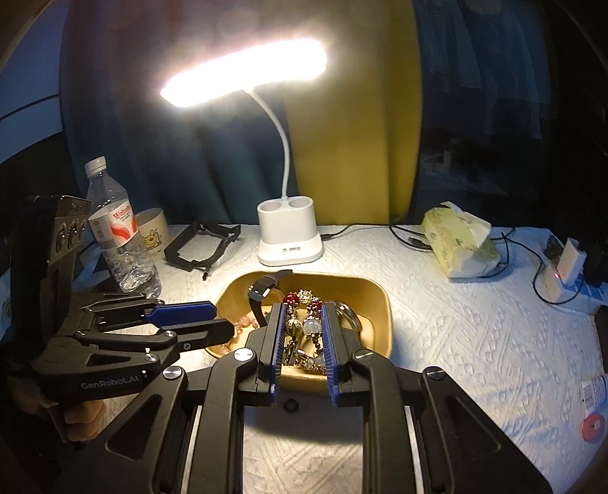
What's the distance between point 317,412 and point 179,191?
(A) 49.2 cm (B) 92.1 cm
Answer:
(A)
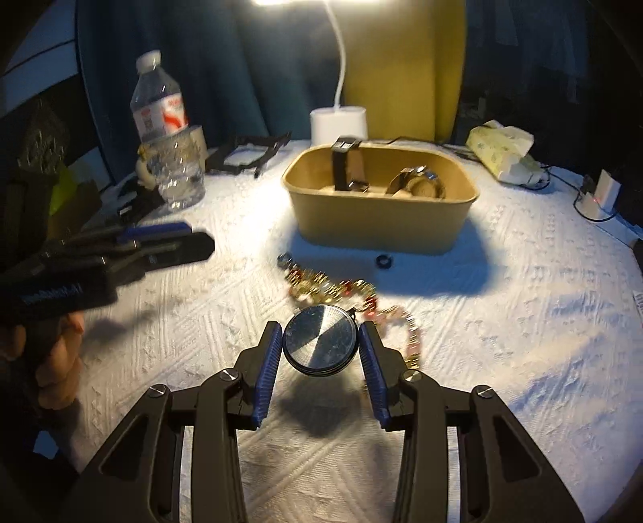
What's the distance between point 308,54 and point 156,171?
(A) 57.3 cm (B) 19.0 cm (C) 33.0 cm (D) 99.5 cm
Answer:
(C)
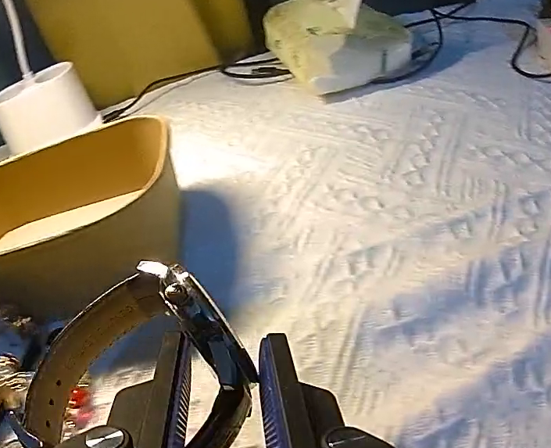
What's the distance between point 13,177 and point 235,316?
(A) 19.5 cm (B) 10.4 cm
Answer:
(A)
